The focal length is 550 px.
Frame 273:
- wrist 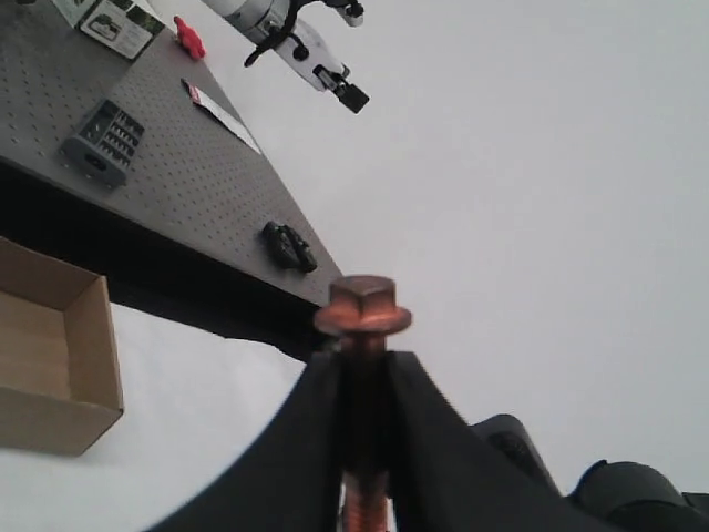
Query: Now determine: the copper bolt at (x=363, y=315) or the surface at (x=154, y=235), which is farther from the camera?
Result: The surface at (x=154, y=235).
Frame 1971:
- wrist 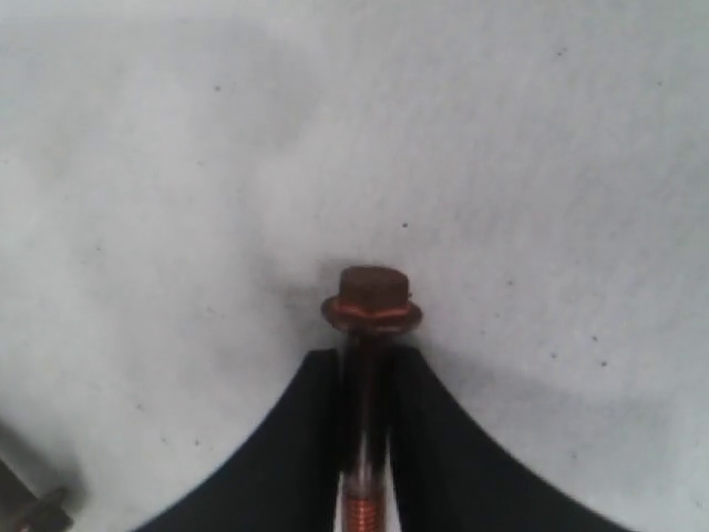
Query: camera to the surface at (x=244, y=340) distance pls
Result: Approximately 130 millimetres.
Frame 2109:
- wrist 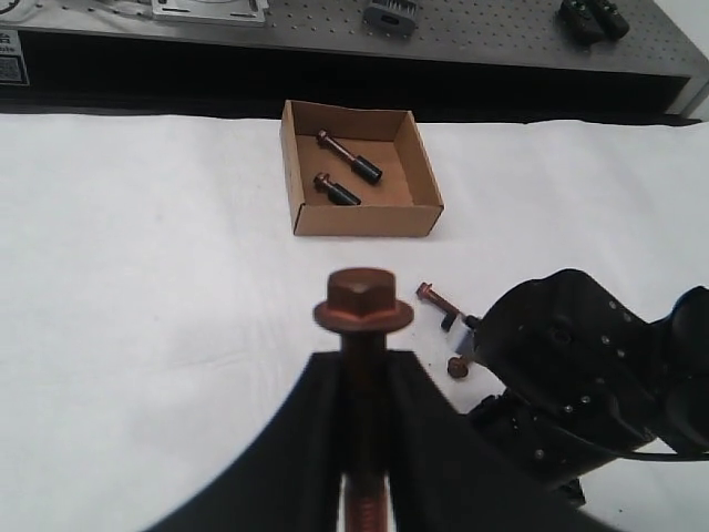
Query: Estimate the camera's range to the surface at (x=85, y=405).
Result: Approximately 413 millimetres.
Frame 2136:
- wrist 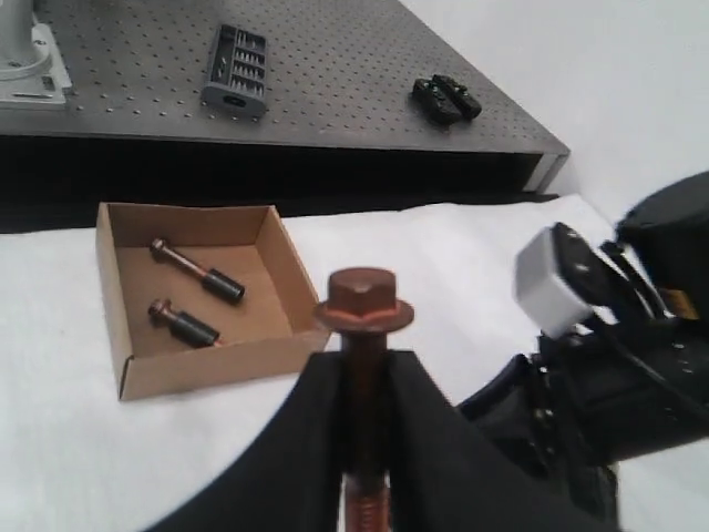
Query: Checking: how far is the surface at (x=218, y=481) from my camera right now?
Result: Approximately 71 millimetres.
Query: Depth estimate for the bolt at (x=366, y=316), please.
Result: Approximately 104 millimetres.
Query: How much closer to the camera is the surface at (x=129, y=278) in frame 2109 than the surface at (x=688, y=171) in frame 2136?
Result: 294 millimetres.
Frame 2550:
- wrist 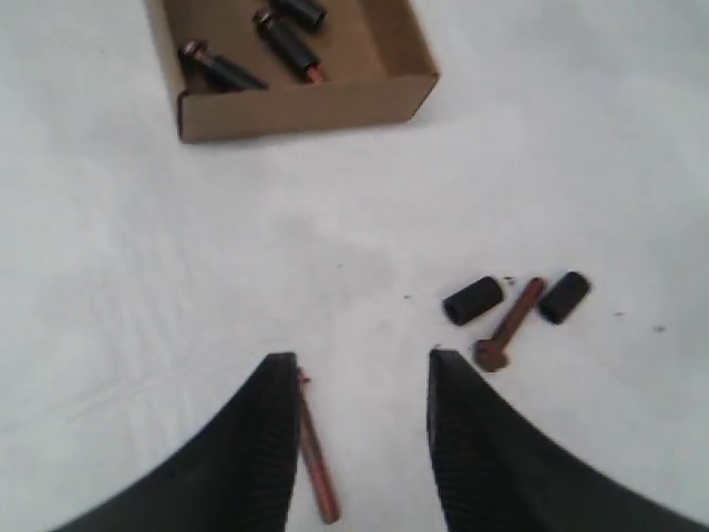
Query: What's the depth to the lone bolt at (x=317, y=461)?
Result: Approximately 270 millimetres.
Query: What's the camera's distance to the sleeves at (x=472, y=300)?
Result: Approximately 318 millimetres.
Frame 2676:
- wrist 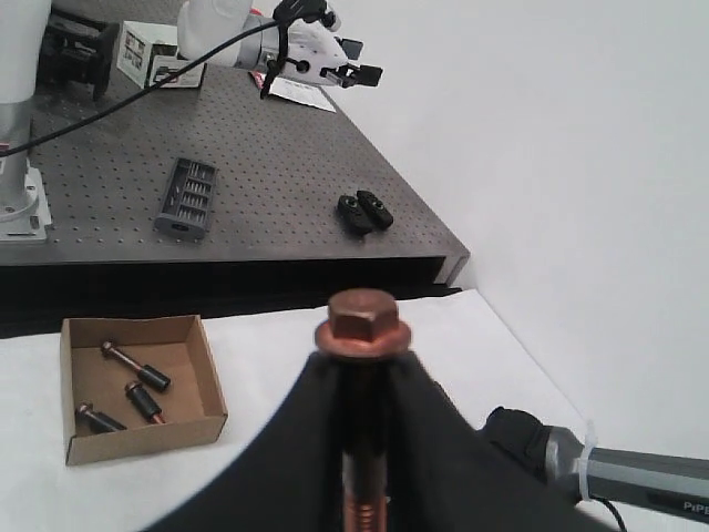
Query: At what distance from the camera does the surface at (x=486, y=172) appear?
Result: Approximately 1066 millimetres.
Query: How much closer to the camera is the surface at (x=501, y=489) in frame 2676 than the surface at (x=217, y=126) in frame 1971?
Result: 57 millimetres.
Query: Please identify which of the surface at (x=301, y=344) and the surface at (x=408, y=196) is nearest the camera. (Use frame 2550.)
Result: The surface at (x=301, y=344).
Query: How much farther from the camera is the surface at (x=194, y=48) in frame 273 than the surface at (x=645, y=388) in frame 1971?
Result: 1543 millimetres.
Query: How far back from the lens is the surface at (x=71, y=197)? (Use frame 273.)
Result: Approximately 530 millimetres.
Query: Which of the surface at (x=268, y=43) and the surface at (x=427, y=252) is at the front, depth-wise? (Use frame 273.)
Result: The surface at (x=268, y=43).
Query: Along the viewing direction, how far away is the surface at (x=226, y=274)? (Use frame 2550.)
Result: Approximately 295 millimetres.
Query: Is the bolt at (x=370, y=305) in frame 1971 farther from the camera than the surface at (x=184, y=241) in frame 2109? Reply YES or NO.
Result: NO.
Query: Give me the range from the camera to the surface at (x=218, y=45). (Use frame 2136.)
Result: Approximately 628 millimetres.
